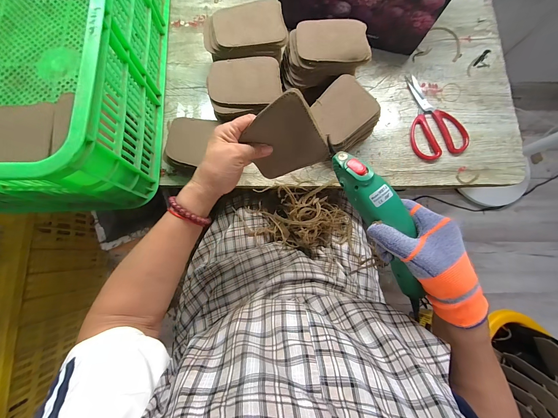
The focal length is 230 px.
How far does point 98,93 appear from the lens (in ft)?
0.914

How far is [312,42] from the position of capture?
41.2 cm

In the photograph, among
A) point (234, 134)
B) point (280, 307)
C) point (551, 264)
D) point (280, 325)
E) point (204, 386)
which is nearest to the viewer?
point (204, 386)

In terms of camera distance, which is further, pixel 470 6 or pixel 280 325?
pixel 470 6

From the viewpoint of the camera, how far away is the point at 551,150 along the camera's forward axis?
43.21 inches

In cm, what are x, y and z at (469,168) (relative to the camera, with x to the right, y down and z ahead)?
(38.6, -8.3, 47.6)

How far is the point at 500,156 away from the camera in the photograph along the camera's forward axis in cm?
47.9

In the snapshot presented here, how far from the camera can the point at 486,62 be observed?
1.720 feet

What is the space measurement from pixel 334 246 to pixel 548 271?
1138mm

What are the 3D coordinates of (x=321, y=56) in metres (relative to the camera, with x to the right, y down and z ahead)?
(0.075, -0.267, 0.410)

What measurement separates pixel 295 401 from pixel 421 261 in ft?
0.570

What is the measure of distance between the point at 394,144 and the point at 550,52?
1380mm

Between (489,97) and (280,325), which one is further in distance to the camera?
(489,97)

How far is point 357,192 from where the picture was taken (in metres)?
0.259

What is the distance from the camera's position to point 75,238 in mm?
780

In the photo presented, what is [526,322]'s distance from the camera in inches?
21.49

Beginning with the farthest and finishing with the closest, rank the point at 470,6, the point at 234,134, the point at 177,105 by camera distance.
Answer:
the point at 470,6, the point at 177,105, the point at 234,134

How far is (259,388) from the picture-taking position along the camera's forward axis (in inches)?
6.87

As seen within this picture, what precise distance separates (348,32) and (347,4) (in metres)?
0.096

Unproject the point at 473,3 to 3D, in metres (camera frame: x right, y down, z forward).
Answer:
(0.455, -0.483, 0.550)

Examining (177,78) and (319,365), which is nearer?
(319,365)

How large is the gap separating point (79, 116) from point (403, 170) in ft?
1.664

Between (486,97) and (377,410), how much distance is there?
635 millimetres
